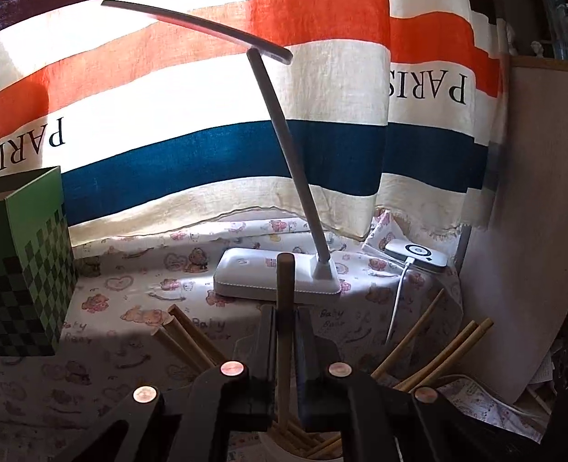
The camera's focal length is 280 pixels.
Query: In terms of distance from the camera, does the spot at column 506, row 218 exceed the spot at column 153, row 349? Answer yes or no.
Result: Yes
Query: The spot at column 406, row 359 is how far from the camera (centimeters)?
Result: 38.5
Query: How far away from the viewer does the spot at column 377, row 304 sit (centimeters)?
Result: 33.0
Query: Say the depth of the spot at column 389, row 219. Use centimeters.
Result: 44.0
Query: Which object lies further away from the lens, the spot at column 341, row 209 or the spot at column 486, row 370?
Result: spot at column 486, row 370
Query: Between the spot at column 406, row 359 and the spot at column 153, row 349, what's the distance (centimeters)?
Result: 36.9
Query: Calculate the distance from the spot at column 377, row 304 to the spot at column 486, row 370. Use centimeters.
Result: 24.8
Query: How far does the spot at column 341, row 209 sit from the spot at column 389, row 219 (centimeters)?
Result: 20.9
